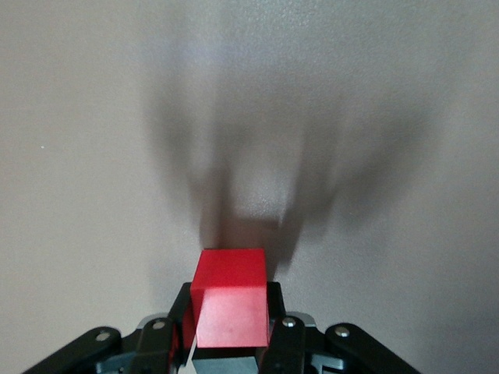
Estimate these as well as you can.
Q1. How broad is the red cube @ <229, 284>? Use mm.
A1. About 33 millimeters

